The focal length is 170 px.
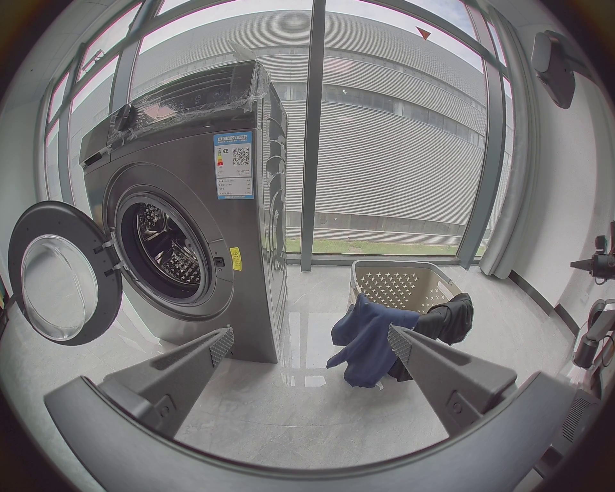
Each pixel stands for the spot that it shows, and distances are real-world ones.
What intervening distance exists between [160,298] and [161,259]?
0.455 ft

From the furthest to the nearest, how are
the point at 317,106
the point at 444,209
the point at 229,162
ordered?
the point at 444,209 → the point at 317,106 → the point at 229,162

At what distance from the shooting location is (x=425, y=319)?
370mm

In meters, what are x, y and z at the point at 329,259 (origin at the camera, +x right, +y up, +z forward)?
(0.155, -0.099, 1.176)

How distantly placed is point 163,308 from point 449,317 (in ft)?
2.872

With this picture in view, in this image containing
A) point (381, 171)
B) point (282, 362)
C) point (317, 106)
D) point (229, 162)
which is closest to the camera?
point (229, 162)

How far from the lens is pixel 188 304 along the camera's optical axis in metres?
0.396

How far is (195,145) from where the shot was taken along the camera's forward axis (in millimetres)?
220

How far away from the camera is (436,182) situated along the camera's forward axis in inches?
39.28

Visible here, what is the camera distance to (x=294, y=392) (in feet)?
1.495

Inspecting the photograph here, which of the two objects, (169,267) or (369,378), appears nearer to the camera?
(369,378)

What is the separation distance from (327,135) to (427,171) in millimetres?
755

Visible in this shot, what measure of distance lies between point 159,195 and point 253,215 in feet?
0.705

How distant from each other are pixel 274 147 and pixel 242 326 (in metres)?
0.477

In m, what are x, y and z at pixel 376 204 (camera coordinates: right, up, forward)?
(0.476, 0.286, 1.079)

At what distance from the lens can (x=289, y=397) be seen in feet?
1.437

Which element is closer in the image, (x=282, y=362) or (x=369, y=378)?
(x=369, y=378)

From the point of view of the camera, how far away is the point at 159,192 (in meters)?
0.261

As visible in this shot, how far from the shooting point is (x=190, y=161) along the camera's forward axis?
232 millimetres

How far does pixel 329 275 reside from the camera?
108.7 cm

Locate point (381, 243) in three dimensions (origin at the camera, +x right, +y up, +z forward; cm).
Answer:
(57.6, 1.7, 122.1)

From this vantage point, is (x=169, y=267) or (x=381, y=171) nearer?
(x=169, y=267)

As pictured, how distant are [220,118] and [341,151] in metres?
0.886
